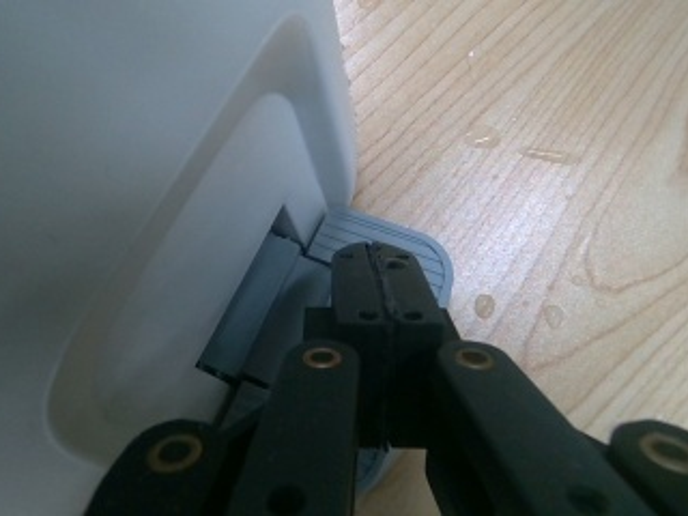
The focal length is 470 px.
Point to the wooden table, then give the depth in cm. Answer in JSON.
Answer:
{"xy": [620, 162], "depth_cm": 13.2}

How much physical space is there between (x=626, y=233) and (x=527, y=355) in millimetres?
42

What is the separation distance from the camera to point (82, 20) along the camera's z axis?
0.04 m

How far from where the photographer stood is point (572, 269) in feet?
0.40

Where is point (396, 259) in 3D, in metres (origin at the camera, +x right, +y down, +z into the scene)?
(0.011, 0.000, 0.095)

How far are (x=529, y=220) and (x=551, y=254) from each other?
11mm

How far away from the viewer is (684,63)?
14.3 cm

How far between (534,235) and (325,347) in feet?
0.26

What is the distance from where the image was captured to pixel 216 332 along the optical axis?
10.1 centimetres

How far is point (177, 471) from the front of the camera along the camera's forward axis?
0.168 feet

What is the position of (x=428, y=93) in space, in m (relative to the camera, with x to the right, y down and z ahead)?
(0.027, -0.053, 0.153)

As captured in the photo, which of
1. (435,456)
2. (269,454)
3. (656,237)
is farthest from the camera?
(656,237)

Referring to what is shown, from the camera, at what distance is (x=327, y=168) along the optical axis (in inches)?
4.53

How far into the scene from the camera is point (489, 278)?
0.404 ft

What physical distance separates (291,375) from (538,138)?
111 mm

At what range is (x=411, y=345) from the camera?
0.249ft

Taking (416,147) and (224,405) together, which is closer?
(224,405)

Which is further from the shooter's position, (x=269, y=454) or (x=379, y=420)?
(x=379, y=420)
